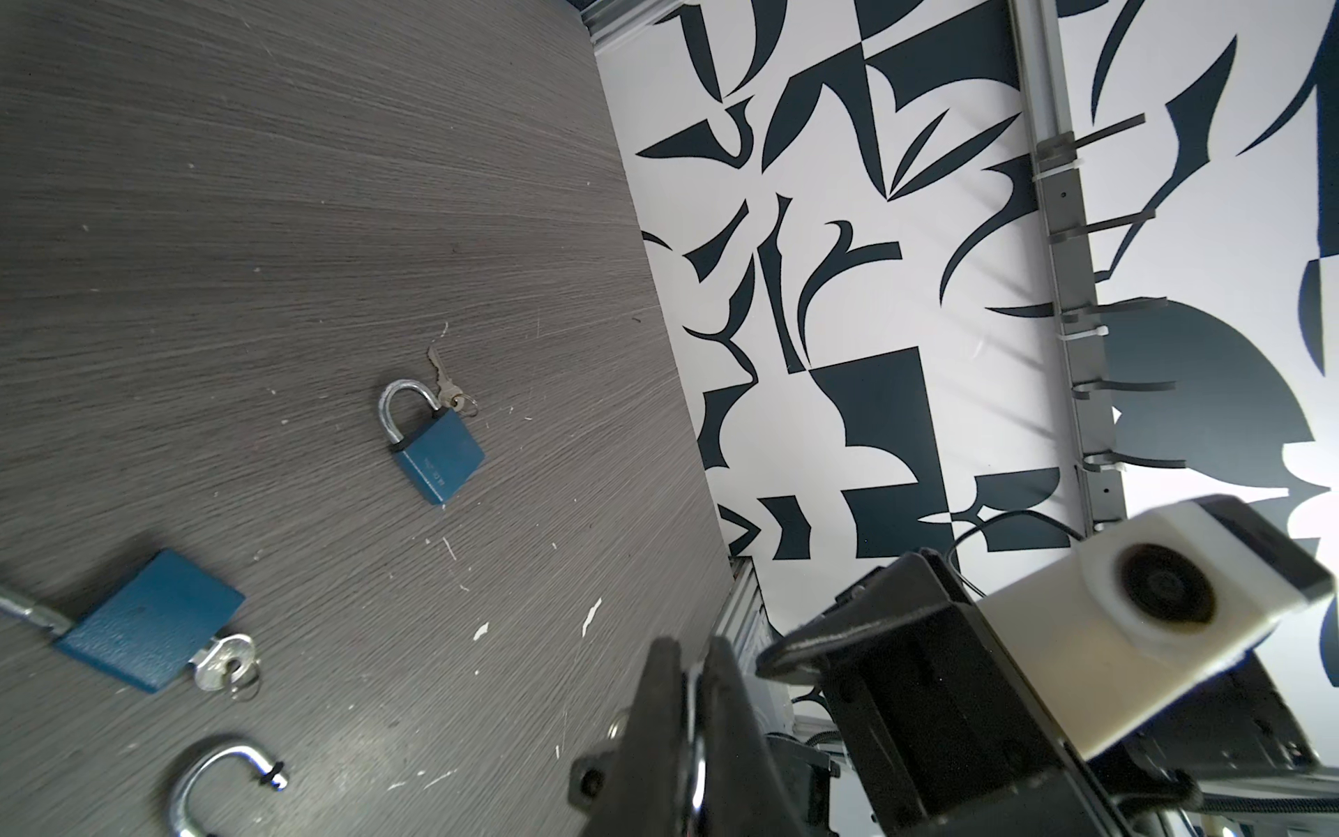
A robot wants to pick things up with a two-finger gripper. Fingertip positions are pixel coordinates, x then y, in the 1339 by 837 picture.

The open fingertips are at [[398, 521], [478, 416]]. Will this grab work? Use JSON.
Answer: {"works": true}

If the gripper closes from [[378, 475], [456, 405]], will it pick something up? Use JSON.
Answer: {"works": true}

